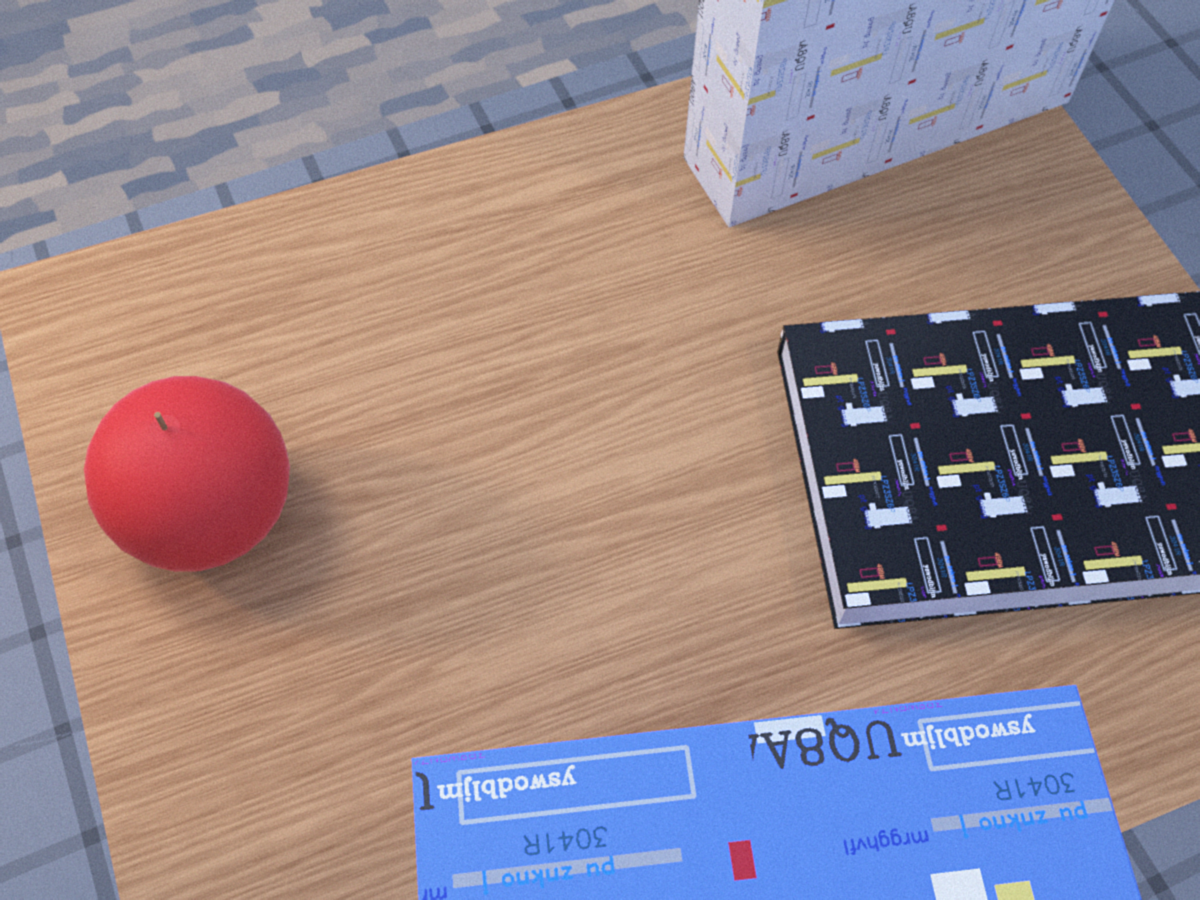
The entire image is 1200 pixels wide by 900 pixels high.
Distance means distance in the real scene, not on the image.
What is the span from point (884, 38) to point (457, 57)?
118.6cm

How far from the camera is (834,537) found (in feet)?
1.86

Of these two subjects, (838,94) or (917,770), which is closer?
(917,770)

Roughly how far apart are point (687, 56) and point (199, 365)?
0.32 m

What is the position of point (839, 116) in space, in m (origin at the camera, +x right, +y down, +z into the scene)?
(0.115, -0.160, 0.638)

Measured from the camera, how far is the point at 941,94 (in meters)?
0.66

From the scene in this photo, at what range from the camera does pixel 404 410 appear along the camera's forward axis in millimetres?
621

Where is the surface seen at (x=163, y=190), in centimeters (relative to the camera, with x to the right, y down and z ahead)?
(-52.3, -31.1, 159.0)

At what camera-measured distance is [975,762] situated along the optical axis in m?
0.31

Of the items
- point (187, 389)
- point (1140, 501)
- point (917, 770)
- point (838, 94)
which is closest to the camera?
point (917, 770)

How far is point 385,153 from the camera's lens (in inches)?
27.50

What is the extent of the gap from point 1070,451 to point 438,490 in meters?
0.28

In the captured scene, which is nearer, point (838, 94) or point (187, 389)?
point (187, 389)

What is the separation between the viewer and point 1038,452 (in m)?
0.59

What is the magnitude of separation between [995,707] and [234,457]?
0.33 m

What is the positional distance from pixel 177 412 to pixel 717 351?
25.2cm

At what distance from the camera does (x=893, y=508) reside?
573mm

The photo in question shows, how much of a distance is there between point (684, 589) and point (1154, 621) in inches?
8.01

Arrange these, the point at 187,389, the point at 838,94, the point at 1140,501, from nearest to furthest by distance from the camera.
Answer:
1. the point at 187,389
2. the point at 1140,501
3. the point at 838,94

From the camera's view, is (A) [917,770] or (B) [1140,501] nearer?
(A) [917,770]

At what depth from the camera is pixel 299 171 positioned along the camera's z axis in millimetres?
692

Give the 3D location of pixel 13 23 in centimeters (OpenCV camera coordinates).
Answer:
(-76.1, -55.3, 172.3)

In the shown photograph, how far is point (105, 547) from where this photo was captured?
58.5 centimetres
